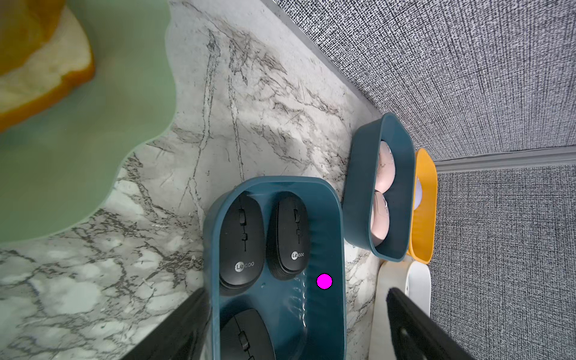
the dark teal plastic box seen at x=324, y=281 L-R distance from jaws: right: 0.04 m
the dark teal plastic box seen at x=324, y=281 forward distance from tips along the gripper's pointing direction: 0.12 m
